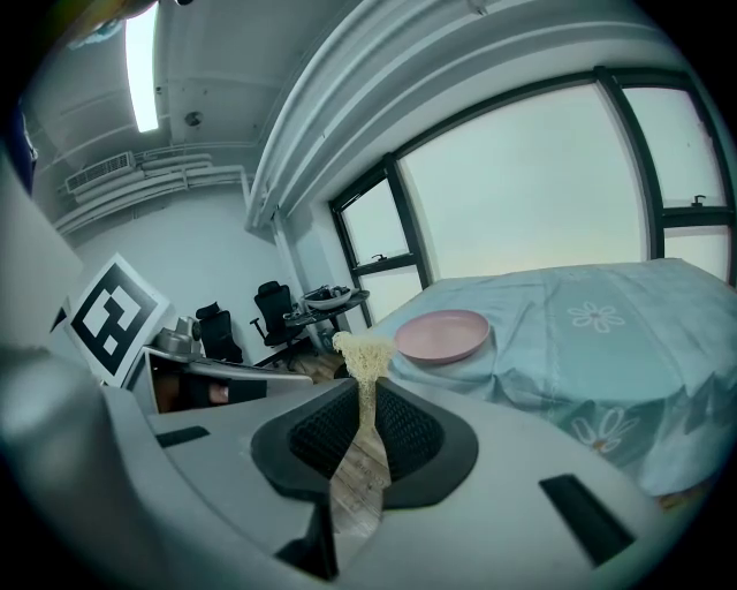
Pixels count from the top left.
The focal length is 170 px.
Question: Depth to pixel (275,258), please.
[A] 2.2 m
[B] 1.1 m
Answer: A

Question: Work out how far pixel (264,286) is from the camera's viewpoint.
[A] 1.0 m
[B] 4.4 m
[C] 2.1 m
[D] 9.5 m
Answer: C

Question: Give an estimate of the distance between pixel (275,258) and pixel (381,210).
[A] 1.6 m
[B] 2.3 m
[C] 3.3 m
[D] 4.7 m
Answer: A

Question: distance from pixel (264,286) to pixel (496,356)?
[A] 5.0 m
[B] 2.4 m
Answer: B

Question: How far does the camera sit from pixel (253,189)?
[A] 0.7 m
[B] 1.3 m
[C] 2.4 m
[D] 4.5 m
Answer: B

